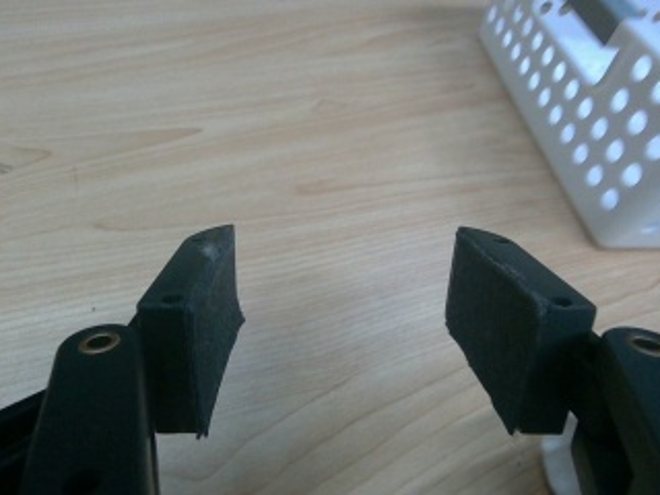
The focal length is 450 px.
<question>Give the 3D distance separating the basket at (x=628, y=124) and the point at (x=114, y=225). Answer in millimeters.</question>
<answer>226mm.</answer>
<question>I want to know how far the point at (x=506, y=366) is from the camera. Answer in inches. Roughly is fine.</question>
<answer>3in.</answer>
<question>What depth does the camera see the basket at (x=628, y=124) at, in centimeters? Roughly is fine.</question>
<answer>20cm.</answer>
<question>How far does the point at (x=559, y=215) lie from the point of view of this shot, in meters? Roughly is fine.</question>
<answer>0.23m.</answer>
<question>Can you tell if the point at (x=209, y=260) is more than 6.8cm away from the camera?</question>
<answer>Yes.</answer>
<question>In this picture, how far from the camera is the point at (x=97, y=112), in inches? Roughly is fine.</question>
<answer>9in.</answer>
